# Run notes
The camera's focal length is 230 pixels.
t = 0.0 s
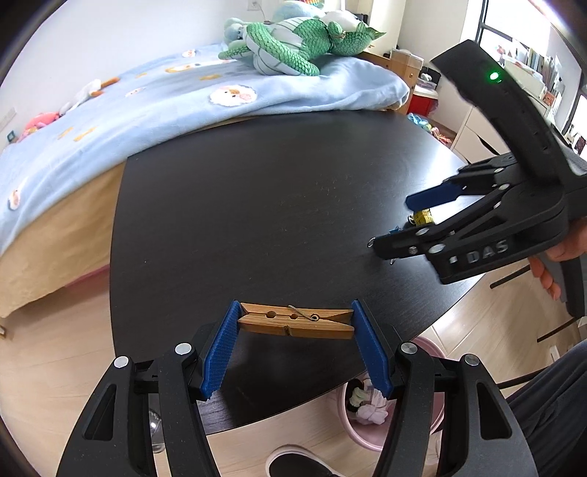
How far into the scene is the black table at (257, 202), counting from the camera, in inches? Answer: Estimated at 8.9 inches.
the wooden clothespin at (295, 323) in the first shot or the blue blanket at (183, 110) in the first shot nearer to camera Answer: The wooden clothespin is in front.
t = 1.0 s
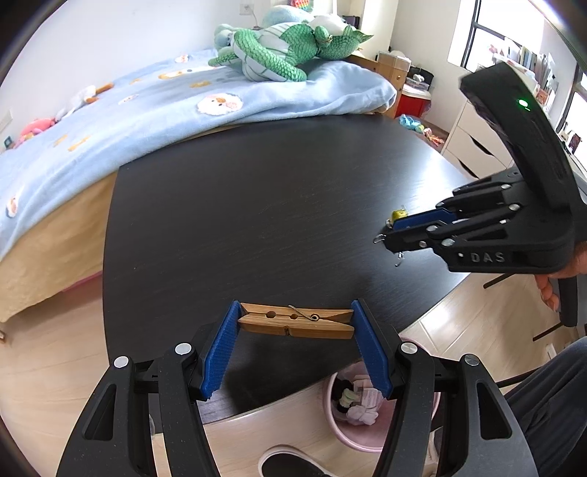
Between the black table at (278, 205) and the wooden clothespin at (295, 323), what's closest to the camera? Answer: That would be the wooden clothespin.
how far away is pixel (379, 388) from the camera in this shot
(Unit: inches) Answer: It's roughly 2.7 inches from the lens.
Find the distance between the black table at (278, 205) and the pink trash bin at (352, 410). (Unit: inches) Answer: Somewhere around 17.4 inches.
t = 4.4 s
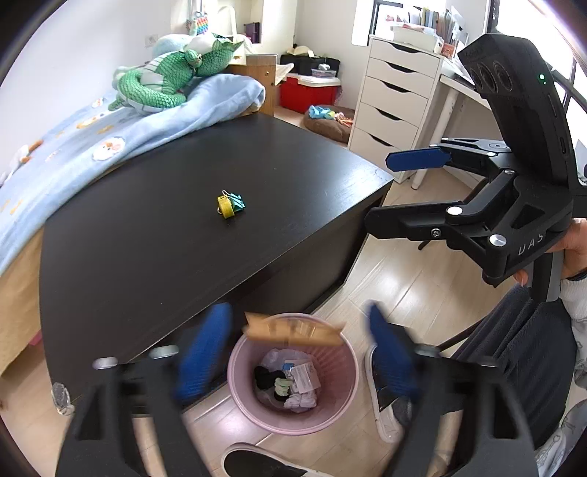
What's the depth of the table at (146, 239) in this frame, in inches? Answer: 9.3 inches from the camera.
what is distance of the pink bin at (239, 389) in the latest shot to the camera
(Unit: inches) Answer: Depth: 12.0 inches.
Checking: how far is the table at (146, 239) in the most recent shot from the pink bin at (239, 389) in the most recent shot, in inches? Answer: About 10.4 inches.
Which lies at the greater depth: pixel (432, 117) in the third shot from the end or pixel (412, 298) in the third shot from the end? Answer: pixel (432, 117) in the third shot from the end
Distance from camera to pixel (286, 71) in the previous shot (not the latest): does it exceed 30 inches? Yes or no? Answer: No
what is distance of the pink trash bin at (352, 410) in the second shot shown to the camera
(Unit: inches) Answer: Close to 15.1 inches.
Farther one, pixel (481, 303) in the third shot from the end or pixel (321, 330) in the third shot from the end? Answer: Pixel (481, 303) in the third shot from the end lies farther out.
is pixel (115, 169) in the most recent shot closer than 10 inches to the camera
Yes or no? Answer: No
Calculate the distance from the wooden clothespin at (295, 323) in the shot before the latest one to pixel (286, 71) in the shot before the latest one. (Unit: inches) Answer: About 19.4 inches, straight-line.
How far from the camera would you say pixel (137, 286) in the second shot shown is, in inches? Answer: I'd say 6.9 inches.
